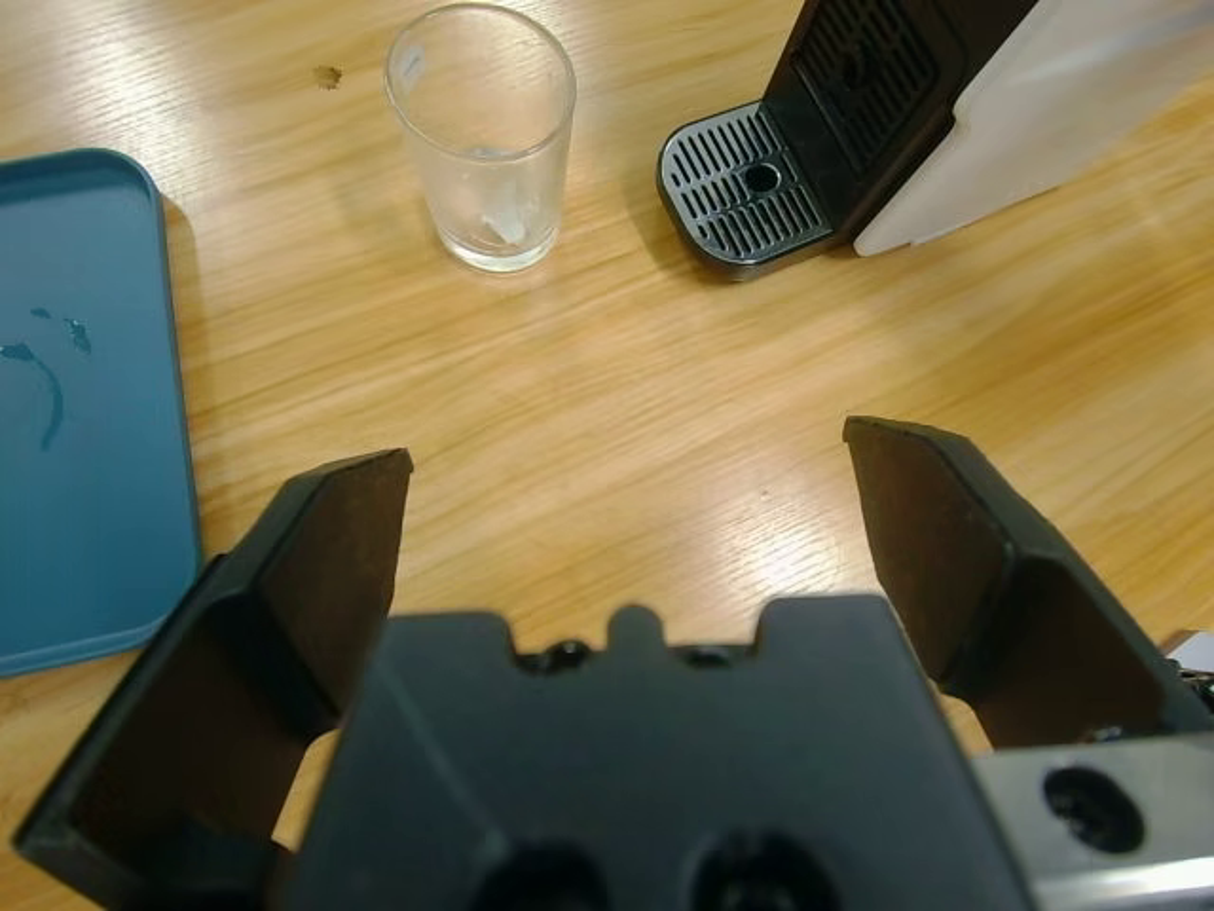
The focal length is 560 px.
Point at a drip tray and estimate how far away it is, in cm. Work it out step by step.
Location: (731, 181)
Opposite edges: (698, 121), (771, 258)
Apparent span = √((771 − 698)² + (258 − 121)²) = 155 px
Real span ≈ 8.2 cm
Distance from the camera = focal length × real span / apparent span = 560 × 8.2 / 155 = 29.6 cm
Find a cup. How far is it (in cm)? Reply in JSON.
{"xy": [486, 207], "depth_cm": 24.0}
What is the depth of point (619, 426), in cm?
28.8
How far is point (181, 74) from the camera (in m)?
0.28
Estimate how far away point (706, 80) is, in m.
0.33
